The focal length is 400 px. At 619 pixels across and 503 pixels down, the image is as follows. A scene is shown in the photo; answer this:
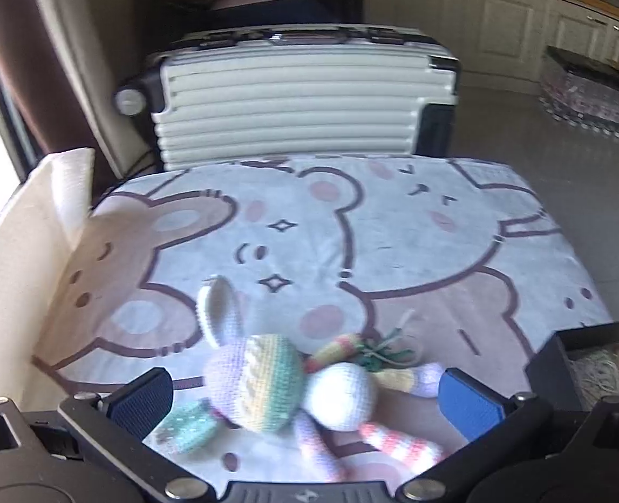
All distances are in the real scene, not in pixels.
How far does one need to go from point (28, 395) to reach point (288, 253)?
34.6cm

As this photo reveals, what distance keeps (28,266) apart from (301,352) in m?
0.315

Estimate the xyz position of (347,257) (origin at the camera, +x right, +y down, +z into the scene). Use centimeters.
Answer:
(4.5, 0.7, 47.7)

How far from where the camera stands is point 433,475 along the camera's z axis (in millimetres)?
61

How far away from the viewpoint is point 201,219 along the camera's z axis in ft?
1.737

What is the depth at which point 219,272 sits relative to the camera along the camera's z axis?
1.506ft

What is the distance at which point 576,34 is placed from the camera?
118.1cm

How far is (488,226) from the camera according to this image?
52.4cm

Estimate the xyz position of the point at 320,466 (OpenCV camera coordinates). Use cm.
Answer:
(0.9, 17.4, 29.6)

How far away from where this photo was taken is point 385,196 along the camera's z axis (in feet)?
1.850

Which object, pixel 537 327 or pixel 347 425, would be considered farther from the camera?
pixel 537 327

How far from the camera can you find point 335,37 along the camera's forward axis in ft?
1.819

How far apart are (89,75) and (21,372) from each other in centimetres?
37.8

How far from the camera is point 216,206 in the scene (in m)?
0.545

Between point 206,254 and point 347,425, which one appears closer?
point 347,425

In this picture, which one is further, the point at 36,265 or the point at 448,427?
the point at 36,265

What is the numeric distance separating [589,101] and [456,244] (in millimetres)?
1194

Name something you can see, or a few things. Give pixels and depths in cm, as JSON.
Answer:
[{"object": "small crocheted carrot", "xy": [350, 348], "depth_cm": 36.4}, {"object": "crocheted pastel rabbit", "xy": [285, 381], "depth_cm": 30.7}, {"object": "white ribbed suitcase", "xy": [301, 111], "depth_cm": 57.5}, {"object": "padded cream side rail", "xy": [10, 273], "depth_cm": 33.7}, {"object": "bear-print blanket", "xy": [361, 230], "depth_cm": 51.2}]
